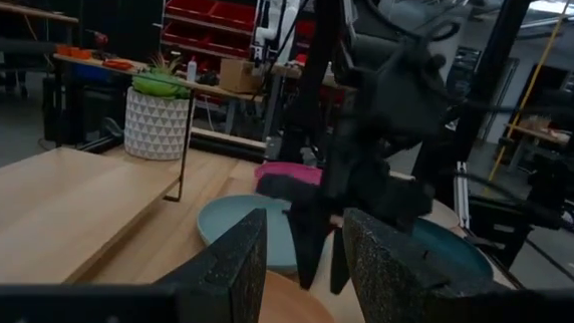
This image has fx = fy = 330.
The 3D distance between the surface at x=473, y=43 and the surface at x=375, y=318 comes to 5.48 m.
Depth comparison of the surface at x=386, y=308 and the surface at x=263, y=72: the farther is the surface at x=263, y=72.
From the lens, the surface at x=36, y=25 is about 3.32 m away.
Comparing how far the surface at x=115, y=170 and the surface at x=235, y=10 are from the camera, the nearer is the surface at x=115, y=170.
